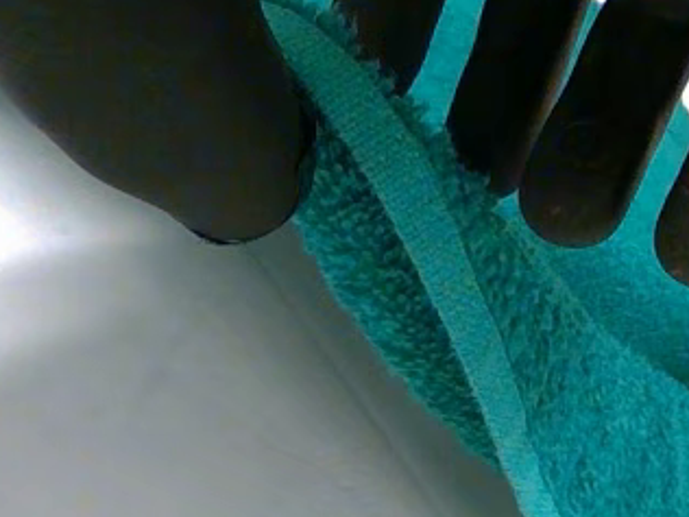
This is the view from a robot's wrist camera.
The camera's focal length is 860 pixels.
Prompt: In this picture, how far from the camera is the point at column 277, row 365?
[a] 9.4 cm
[b] 19.6 cm
Response: b

Prompt: How far is the point at column 162, row 227 from where the picture was taken?
[a] 35.3 cm
[b] 20.4 cm
Response: b

Prompt: What depth would a depth sensor at the camera report for the point at column 86, row 256?
[a] 8.7 cm
[b] 18.9 cm
[c] 4.0 cm
[d] 41.2 cm
Response: b

